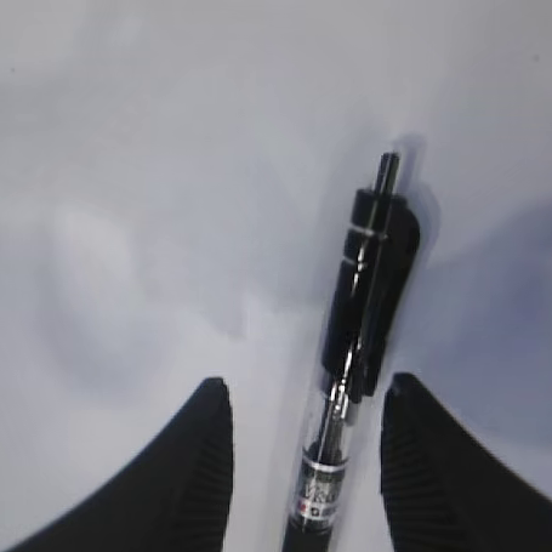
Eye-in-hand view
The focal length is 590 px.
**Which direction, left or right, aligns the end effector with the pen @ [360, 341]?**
right

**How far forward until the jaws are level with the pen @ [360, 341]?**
1.7 cm

